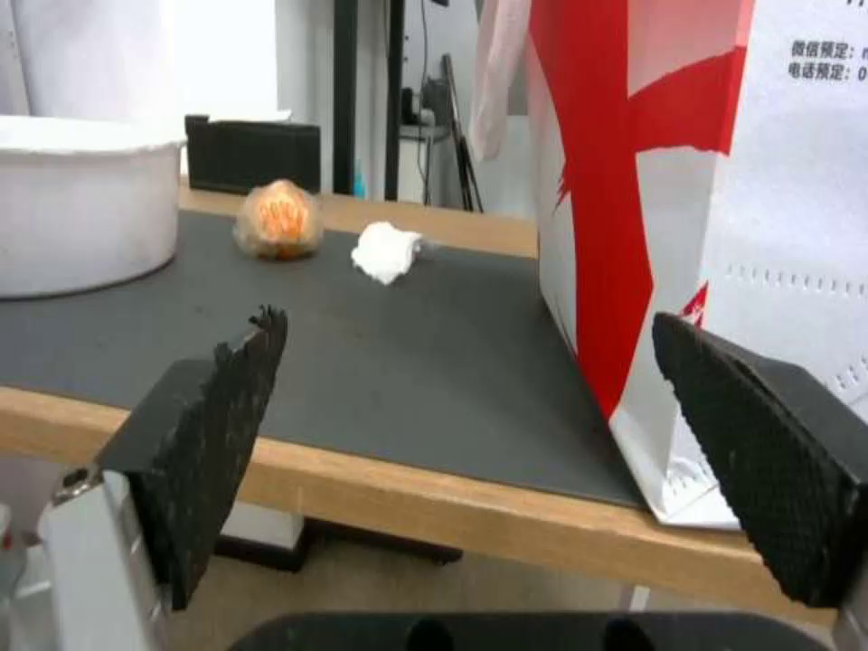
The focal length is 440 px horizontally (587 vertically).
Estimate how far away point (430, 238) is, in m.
0.653
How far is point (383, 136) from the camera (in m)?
1.509
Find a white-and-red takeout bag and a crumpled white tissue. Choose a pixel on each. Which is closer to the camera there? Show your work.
White-and-red takeout bag: at (724, 182), depth ≈ 18.0 cm
Crumpled white tissue: at (386, 251), depth ≈ 49.7 cm
Comparison: 18.0 < 49.7
Closer to the camera: white-and-red takeout bag
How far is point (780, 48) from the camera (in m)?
0.168
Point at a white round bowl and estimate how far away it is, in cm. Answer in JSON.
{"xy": [82, 203], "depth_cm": 34.3}
